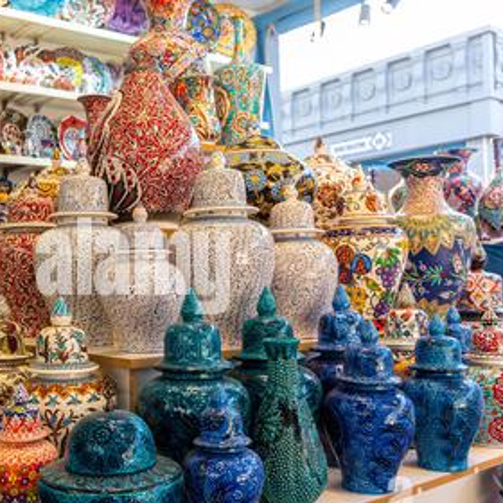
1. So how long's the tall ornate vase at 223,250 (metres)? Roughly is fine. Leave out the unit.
0.4
